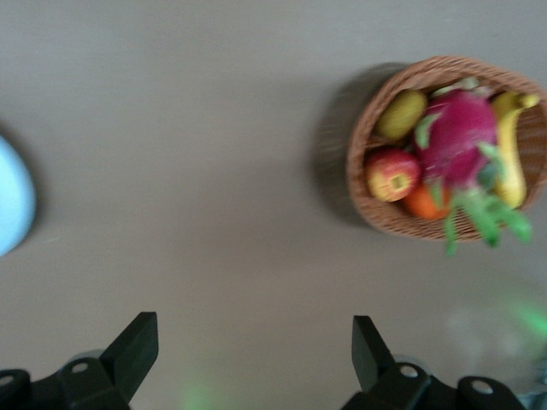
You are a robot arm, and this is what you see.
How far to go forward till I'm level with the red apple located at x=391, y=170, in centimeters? around 27.2 centimeters
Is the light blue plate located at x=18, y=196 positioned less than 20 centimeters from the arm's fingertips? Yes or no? no
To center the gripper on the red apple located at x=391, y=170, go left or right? right
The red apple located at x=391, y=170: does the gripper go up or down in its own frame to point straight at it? up
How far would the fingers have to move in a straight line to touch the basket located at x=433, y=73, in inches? around 15.5 inches
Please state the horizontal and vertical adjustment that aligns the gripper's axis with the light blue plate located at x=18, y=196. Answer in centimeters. left: 29.1 centimeters, up: 5.7 centimeters
